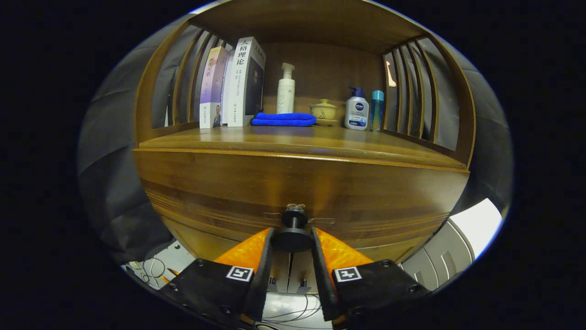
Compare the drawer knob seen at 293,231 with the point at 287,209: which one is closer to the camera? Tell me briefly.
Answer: Going with the drawer knob seen at 293,231.
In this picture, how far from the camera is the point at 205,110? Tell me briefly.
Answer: It's about 9.4 inches away.
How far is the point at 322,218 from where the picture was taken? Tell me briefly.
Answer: The depth is 5.7 inches.
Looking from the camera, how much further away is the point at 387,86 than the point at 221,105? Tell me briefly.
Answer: 3.0 inches, approximately.
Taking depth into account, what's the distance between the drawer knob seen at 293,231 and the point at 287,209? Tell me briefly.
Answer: I get 1.1 inches.
